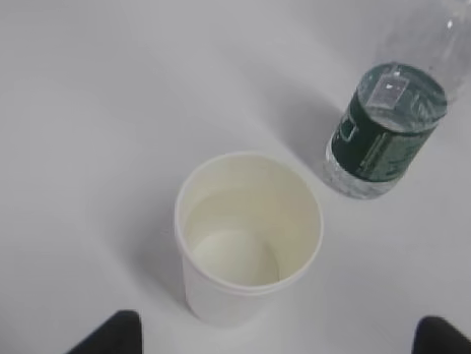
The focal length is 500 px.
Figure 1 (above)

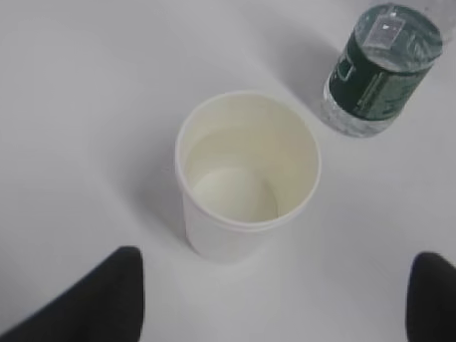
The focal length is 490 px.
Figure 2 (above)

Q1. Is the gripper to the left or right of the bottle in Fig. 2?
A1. Left.

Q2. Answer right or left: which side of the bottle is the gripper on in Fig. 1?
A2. Left.

